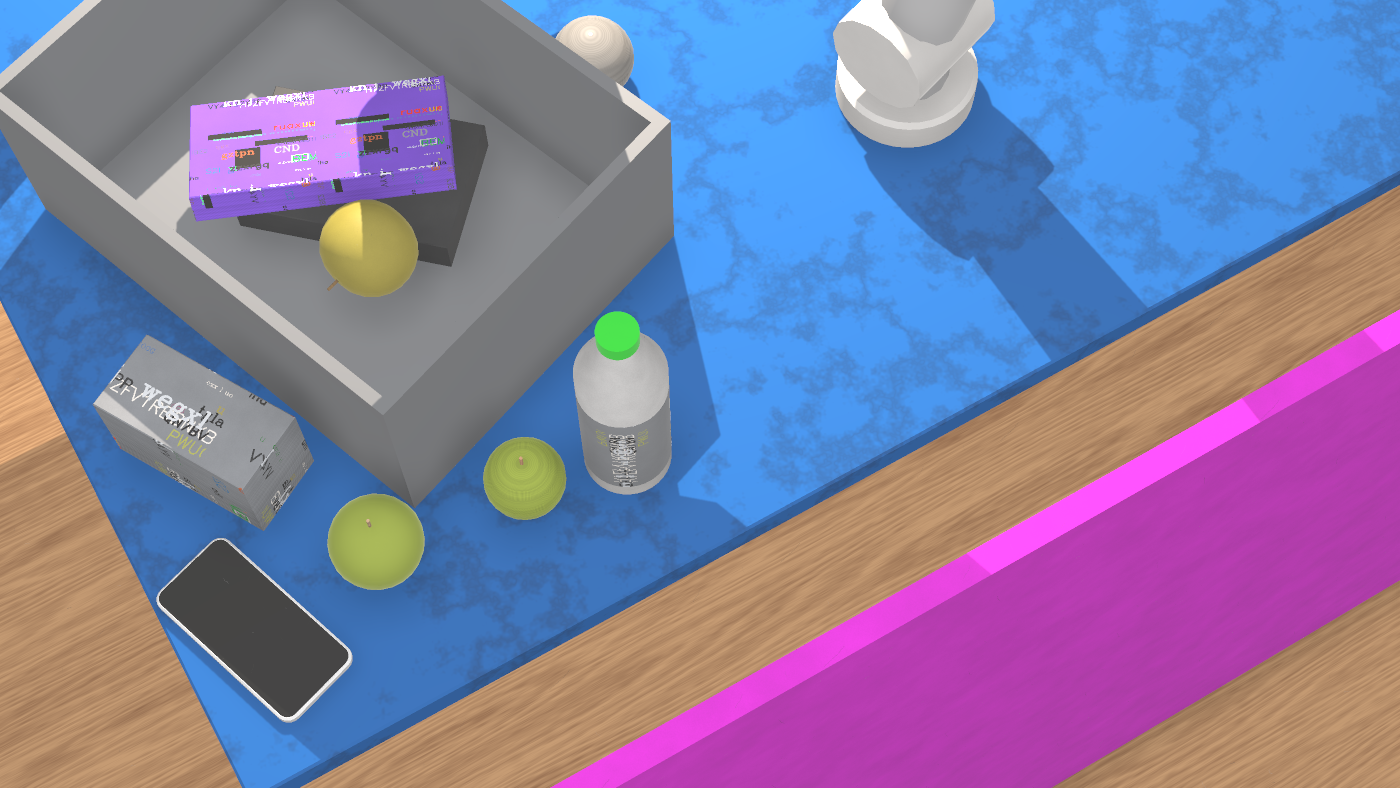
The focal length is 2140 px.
The spot at (x=145, y=611) is it farther from camera than the box seen at (x=320, y=148)? Yes
What is the depth value of the phone seen at (x=255, y=629) in m? 1.54 metres
From this vantage point, how far off is the bottle seen at (x=623, y=406) in m? 1.46 metres
How much distance separates the camera from the spot at (x=903, y=38) in m? 1.61 metres
Quick one: depth of the spot at (x=414, y=274) in m? 1.67 metres
From this vantage point, how far off is the spot at (x=507, y=452) in m? 1.55 metres
